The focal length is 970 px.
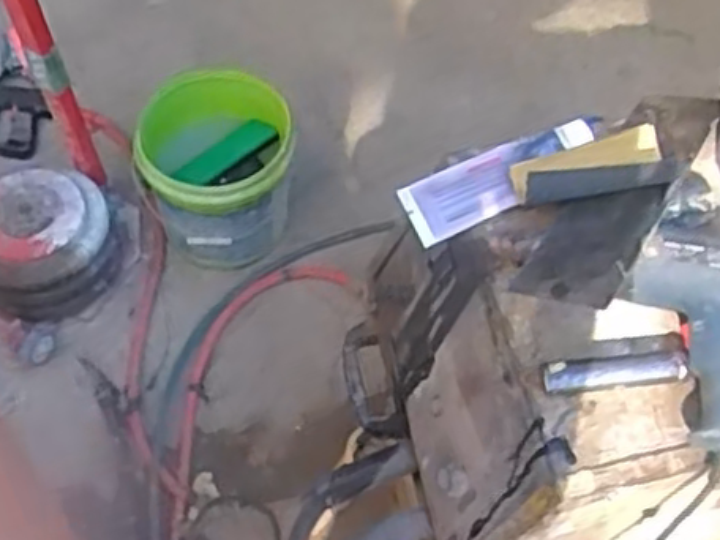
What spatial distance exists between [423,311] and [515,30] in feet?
4.218

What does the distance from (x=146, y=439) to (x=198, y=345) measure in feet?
0.616

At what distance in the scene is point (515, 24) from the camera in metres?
2.107

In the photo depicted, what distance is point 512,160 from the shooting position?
936mm

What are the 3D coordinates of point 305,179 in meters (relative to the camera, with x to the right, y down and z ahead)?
(-0.104, -0.173, 1.853)

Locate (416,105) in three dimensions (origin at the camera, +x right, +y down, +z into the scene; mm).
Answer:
(113, -333, 1959)

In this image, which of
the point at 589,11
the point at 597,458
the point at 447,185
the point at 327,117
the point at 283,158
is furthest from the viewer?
the point at 589,11

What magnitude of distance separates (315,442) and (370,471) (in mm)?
539

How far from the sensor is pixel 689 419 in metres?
0.792

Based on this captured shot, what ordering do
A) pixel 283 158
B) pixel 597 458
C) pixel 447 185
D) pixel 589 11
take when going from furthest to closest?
pixel 589 11
pixel 283 158
pixel 447 185
pixel 597 458

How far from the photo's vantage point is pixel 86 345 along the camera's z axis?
166.7 cm

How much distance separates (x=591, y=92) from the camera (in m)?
2.014

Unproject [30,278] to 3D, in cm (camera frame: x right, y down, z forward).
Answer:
(-53.1, 1.4, 158.5)

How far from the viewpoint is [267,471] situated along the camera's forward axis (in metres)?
1.534

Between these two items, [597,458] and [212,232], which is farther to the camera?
[212,232]

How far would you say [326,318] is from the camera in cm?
169.4

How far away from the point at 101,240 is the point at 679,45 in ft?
4.164

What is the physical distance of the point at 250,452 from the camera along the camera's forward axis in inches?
61.15

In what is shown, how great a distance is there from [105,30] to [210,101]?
0.426 m

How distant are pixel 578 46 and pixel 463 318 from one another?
4.380 ft

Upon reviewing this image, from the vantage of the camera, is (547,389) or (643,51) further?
(643,51)

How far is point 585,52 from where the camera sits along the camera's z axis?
206.9 cm

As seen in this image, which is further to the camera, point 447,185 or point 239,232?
point 239,232
